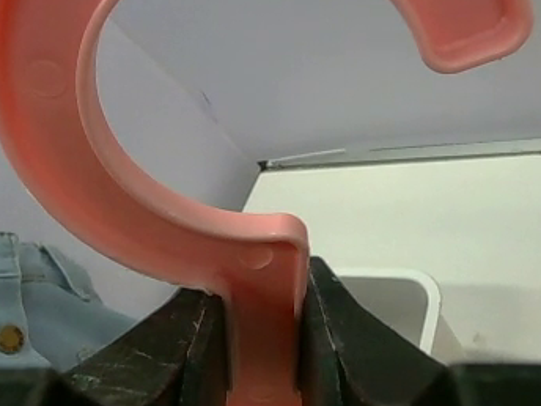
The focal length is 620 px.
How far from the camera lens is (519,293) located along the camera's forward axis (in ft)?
2.280

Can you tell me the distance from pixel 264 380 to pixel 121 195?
1.86 inches

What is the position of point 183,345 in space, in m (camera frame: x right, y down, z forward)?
(-0.012, 0.020, 0.088)

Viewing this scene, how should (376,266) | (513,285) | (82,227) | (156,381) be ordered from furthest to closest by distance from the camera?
(376,266)
(513,285)
(82,227)
(156,381)

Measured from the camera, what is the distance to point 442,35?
9.1cm

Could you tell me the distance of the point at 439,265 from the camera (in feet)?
2.561

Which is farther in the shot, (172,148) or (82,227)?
(172,148)

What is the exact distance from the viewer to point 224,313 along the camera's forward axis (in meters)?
0.111

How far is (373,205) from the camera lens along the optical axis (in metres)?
0.915

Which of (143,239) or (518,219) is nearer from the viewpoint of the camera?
(143,239)

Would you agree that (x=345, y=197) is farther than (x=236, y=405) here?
Yes

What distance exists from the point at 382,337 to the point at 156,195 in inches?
1.62

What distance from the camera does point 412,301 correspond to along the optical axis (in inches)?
24.08

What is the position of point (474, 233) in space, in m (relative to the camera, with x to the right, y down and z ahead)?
(0.255, 0.038, 0.779)

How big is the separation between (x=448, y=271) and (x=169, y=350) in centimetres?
72.3

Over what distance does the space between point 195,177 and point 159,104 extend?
0.470ft

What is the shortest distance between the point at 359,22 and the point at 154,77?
0.396m

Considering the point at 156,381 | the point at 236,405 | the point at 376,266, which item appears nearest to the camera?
the point at 156,381

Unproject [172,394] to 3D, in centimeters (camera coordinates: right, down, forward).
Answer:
(-1.0, 2.0, 6.6)

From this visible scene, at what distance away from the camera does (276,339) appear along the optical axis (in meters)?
0.114

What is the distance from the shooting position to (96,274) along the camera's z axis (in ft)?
3.102

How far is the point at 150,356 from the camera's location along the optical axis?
0.274 feet

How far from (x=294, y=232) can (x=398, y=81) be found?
77.2 cm
